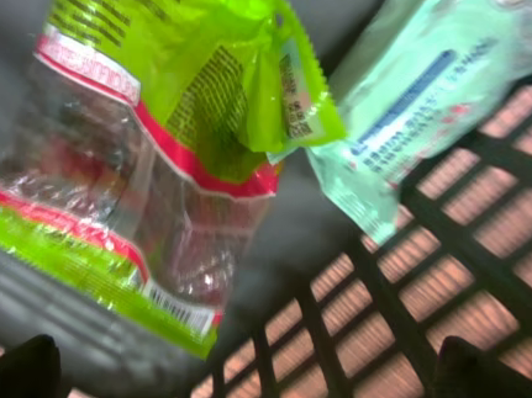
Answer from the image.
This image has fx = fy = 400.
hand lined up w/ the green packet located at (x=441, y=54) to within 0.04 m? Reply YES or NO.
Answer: NO
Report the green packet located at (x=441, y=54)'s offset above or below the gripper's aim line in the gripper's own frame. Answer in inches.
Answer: 2.4 up
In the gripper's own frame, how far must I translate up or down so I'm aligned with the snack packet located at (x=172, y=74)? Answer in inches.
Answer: 2.1 up
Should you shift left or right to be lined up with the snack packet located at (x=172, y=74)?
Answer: left
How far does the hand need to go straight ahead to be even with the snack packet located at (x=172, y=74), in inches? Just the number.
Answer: 3.4
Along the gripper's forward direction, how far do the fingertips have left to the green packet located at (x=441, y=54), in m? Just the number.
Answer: 0.087
